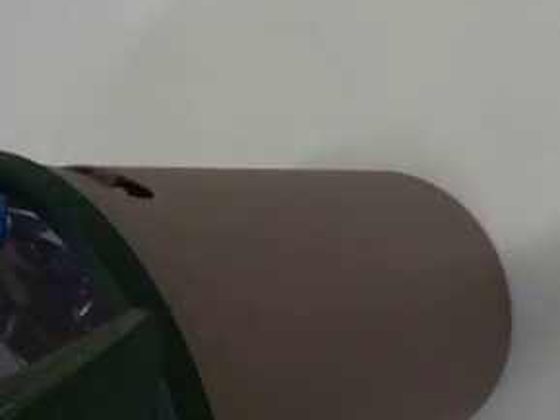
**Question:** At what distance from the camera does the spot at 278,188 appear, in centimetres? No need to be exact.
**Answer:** I'd say 31 cm.

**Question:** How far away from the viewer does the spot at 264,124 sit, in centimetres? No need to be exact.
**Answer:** The camera is 49 cm from the spot at 264,124.

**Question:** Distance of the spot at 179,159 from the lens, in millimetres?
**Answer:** Roughly 539 mm from the viewpoint.

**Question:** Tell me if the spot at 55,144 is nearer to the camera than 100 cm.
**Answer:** yep

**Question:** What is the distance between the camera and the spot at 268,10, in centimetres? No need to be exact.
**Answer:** 48 cm from the camera.

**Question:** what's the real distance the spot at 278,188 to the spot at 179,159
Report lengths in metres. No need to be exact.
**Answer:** Straight line: 0.24 m.

